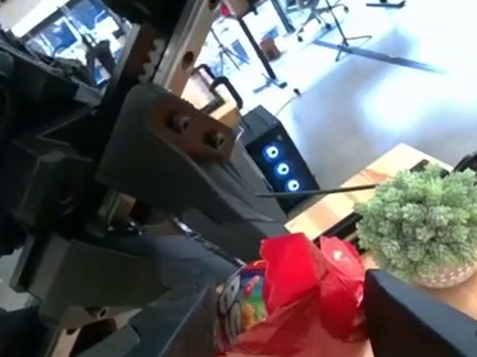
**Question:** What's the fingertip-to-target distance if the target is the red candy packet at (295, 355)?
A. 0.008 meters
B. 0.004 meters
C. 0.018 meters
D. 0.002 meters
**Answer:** C.

